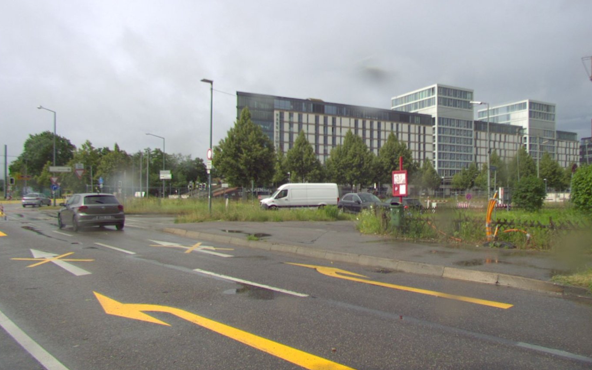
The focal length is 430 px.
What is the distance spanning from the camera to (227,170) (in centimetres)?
6658

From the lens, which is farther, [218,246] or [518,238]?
[218,246]

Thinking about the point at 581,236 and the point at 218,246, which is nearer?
the point at 581,236

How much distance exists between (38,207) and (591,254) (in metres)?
51.6

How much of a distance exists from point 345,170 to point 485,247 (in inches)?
2627

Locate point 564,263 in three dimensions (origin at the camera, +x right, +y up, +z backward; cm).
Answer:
(614, -175, -939)

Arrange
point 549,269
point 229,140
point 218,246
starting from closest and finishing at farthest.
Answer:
1. point 549,269
2. point 218,246
3. point 229,140

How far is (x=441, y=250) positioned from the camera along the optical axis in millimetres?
11716

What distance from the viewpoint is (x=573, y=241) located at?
31.3 feet

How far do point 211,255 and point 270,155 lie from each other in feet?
201

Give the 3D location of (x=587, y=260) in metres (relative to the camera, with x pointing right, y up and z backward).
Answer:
(6.35, -1.61, -8.89)

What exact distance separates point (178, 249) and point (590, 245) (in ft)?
33.3

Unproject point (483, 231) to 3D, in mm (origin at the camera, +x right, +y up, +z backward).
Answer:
(4934, -1190, -10997)

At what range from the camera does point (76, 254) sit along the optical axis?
1120 centimetres

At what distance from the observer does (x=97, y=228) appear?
16.3 meters

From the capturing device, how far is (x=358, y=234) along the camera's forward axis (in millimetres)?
14959

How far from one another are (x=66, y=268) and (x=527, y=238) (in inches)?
406

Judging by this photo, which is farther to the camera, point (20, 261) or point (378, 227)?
point (378, 227)

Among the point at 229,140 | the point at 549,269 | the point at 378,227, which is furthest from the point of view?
the point at 229,140

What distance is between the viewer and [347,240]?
42.5 ft

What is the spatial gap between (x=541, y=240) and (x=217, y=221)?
15750 mm

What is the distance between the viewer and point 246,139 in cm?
6912

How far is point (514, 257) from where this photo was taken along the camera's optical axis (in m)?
10.2
